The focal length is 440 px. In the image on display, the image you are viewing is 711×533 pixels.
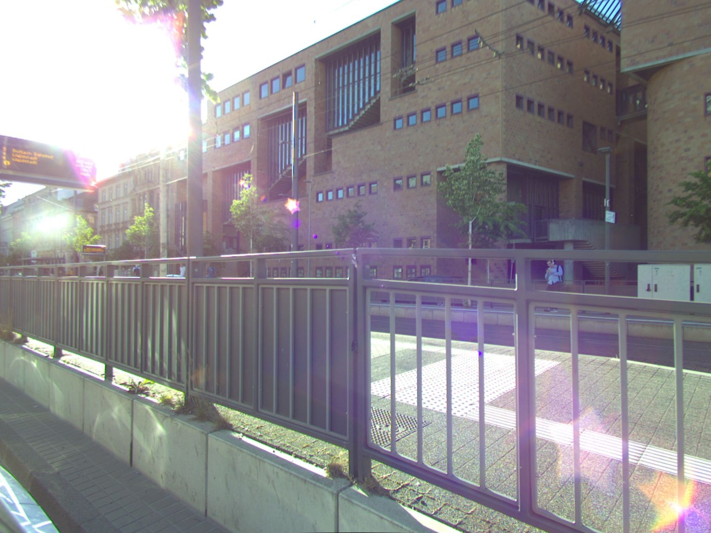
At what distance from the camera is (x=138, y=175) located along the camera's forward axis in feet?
206

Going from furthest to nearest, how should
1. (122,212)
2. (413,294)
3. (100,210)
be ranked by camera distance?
(100,210) → (122,212) → (413,294)

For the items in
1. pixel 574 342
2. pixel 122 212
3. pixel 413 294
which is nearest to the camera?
pixel 574 342

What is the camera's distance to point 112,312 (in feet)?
12.3

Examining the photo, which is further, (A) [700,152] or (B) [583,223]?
(B) [583,223]

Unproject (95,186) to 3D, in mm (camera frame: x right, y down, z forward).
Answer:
(-5456, -1629, 9331)

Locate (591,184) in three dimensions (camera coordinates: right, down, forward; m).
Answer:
(18.35, -6.18, 34.31)

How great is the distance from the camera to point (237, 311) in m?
16.8

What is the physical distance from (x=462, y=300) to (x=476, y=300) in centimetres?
97

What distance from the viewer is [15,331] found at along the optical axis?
582 centimetres

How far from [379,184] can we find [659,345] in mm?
26460

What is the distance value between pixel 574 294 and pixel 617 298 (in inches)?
44.1

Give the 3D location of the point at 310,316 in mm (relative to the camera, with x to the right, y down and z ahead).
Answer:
(-1557, 1675, 15346)

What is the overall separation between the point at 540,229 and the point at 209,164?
30.9 m

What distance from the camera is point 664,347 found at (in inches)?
324

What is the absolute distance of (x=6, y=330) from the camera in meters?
6.18

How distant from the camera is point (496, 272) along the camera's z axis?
90.9 feet

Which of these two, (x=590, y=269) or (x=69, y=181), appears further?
(x=590, y=269)

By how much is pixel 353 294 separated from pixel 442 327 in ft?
24.4

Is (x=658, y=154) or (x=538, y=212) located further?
(x=538, y=212)

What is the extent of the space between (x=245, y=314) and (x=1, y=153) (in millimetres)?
9116

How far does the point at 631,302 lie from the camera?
40.6ft

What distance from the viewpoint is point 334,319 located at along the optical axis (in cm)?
1389
